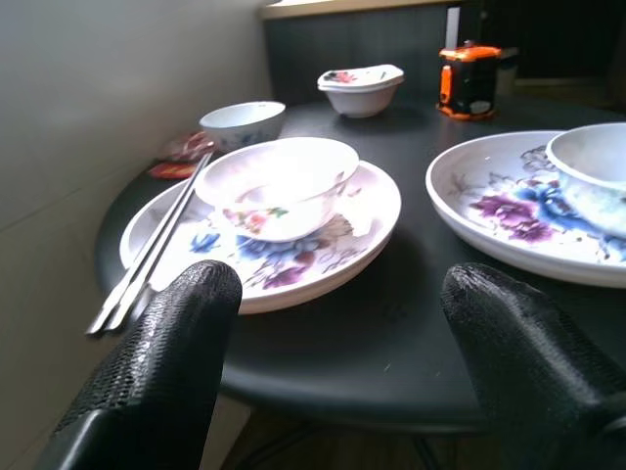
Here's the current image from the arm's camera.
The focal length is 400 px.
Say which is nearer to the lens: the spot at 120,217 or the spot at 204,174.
Comparing the spot at 120,217 with the spot at 204,174, the nearer to the camera is the spot at 204,174.

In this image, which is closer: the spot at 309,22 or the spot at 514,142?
Looking at the spot at 309,22 and the spot at 514,142, what sits nearer the lens is the spot at 514,142.

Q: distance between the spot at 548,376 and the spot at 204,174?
A straight line from the spot at 548,376 to the spot at 204,174 would be 31.0 centimetres long.

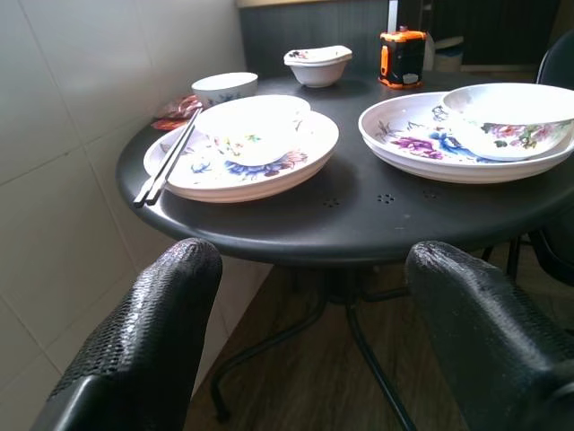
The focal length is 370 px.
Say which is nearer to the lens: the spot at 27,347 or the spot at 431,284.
Comparing the spot at 27,347 with the spot at 431,284, the nearer to the camera is the spot at 431,284.

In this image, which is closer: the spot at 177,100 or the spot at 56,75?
Looking at the spot at 177,100 and the spot at 56,75, what sits nearer the lens is the spot at 56,75.

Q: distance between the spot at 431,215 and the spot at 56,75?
A straight line from the spot at 431,215 to the spot at 56,75 would be 50.6 centimetres long.

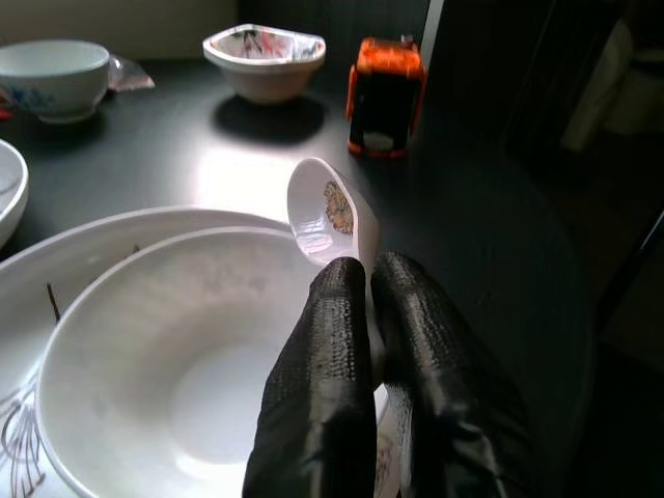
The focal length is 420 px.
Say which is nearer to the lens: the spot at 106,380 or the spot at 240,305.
Comparing the spot at 106,380 with the spot at 240,305, the nearer to the camera is the spot at 106,380.

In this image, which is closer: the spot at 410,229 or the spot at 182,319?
Looking at the spot at 410,229 and the spot at 182,319, what sits nearer the lens is the spot at 182,319.

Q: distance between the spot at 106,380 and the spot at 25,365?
A straight line from the spot at 106,380 to the spot at 25,365 would be 7.3 centimetres long.

